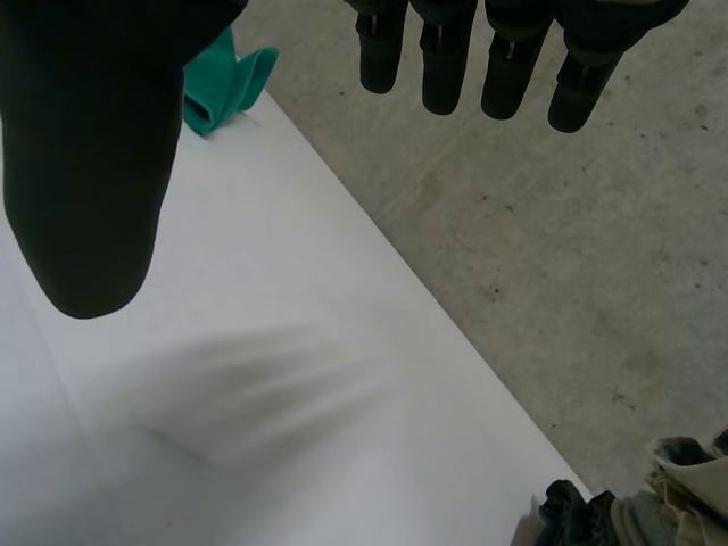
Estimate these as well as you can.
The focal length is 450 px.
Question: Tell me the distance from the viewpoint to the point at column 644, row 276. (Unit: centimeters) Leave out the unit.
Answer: 55.2

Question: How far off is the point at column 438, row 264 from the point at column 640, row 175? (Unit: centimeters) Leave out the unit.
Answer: 28.6

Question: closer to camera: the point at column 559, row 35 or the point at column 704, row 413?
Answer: point at column 704, row 413

